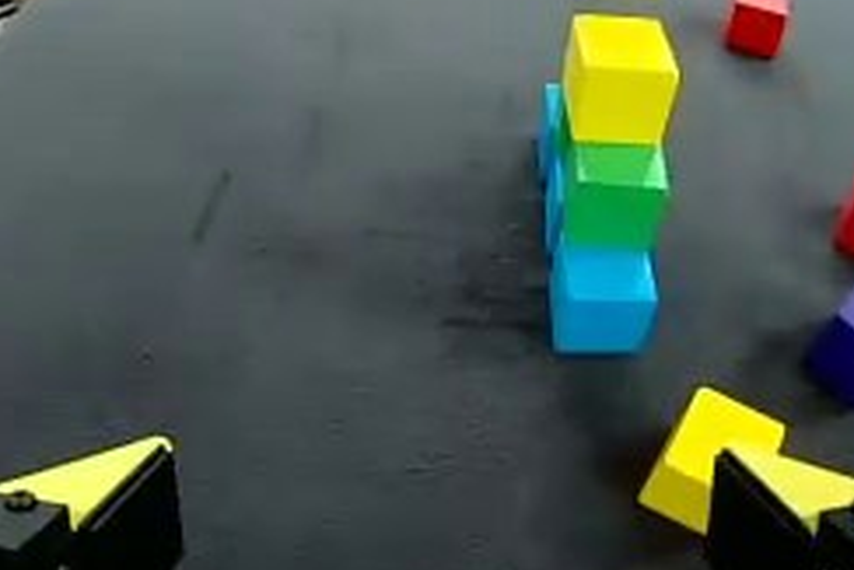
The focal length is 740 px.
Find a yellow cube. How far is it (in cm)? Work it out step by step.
Pixel: (621, 78)
Edges: (565, 78), (677, 78)
Size in the image = 677 - 565 = 112 px
Physical size ≈ 3.5 cm
Depth = focal length · physical size / size in the image = 740 · 3.5 / 112 = 23.1 cm
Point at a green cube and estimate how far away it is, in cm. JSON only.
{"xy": [610, 183], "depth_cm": 22.3}
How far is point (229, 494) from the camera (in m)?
0.21
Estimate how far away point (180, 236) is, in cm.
28.1
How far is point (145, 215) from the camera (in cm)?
28.7
